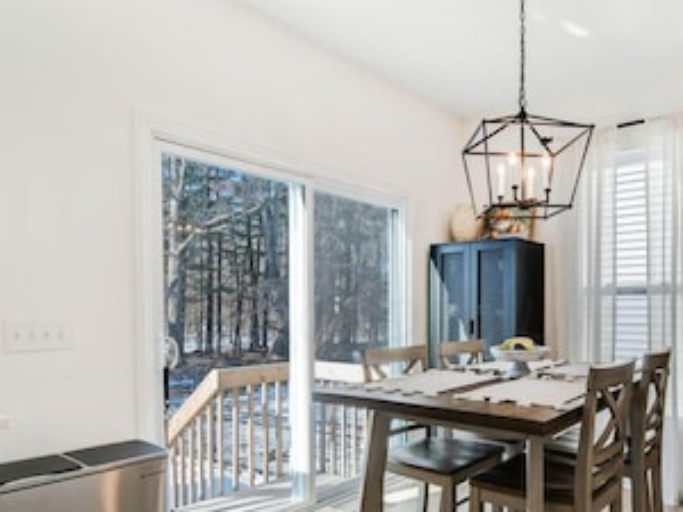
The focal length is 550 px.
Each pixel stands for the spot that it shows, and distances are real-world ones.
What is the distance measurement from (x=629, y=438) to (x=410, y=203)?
2.46 meters

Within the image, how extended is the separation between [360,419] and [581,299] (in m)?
1.83

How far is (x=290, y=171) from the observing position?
337 centimetres

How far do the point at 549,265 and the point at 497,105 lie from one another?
1.33 metres

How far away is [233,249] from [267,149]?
585mm

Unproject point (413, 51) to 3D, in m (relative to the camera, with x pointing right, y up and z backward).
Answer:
(0.49, 1.24, -3.57)

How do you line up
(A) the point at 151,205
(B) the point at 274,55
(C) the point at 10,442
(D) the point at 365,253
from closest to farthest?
1. (C) the point at 10,442
2. (A) the point at 151,205
3. (B) the point at 274,55
4. (D) the point at 365,253

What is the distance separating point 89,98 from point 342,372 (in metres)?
2.06

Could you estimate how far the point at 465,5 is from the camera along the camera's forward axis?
2.98 metres

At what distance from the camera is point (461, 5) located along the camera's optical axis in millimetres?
2987

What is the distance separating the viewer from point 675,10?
2780mm

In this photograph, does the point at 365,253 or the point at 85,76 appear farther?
the point at 365,253

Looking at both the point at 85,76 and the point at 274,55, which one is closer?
the point at 85,76

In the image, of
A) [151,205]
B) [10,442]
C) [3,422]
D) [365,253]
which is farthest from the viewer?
[365,253]

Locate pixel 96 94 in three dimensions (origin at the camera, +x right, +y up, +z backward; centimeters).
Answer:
(-99, 66, -268)

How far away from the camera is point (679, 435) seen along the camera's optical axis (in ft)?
10.3

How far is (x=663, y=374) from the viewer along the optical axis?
211 centimetres

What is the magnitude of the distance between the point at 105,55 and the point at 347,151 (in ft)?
4.74

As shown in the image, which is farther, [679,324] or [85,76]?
[679,324]

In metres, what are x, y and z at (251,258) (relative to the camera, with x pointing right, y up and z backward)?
(-0.47, -0.04, -3.36)

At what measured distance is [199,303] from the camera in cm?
312

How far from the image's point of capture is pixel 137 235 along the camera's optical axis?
2.74 m

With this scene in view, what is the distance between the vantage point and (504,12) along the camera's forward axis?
2996 mm
